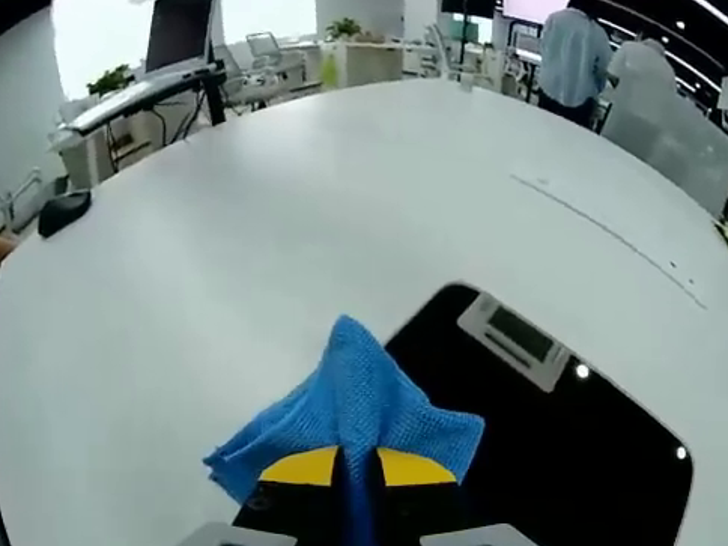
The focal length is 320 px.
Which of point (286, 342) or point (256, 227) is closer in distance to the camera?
point (286, 342)

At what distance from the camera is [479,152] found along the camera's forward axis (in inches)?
15.78

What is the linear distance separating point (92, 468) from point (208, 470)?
8.3 centimetres

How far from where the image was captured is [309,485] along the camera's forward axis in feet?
0.259

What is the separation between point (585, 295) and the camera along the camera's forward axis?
21.5 cm

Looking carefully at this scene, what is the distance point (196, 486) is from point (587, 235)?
0.391 metres

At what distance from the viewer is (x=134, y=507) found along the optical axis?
0.097 metres

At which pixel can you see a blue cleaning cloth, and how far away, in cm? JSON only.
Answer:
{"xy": [354, 406], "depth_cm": 11.8}

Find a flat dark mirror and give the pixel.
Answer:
(564,467)

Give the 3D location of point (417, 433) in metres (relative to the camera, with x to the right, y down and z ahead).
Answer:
(0.022, 0.062, 0.112)

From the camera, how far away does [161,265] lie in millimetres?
227

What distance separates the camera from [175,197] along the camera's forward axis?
1.011 feet

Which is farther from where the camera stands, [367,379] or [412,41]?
[412,41]

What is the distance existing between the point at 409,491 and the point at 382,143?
1.317 ft

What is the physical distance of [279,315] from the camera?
193 mm

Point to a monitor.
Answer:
(185,23)

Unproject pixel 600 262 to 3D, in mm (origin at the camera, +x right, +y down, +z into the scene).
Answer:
(232, -17, 248)

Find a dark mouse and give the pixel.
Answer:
(65,211)

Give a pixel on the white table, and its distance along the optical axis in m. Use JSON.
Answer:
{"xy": [233, 226], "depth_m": 0.263}

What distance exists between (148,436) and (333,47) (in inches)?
171.46

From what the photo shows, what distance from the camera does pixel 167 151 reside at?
0.436m

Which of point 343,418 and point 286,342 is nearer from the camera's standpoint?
point 343,418
